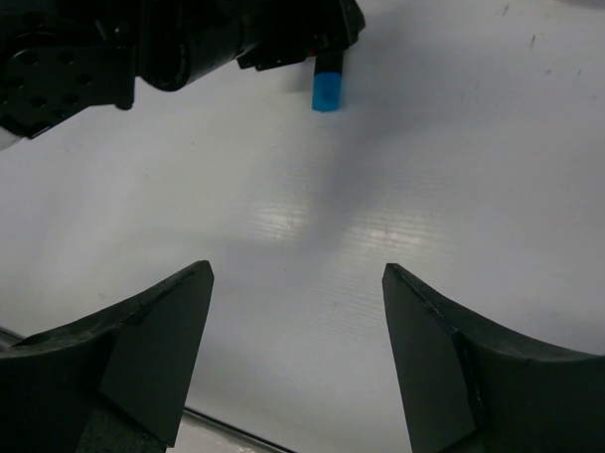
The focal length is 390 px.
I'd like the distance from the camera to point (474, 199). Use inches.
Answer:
It's roughly 12.0 inches from the lens.
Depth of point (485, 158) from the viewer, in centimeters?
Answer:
Maybe 30.4 centimeters.
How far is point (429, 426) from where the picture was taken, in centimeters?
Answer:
9.1 centimeters.
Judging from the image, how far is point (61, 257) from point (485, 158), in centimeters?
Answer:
It's about 53.1 centimeters.
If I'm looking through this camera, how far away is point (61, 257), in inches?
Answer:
Somewhere near 20.8 inches.
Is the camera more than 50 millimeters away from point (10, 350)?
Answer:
Yes
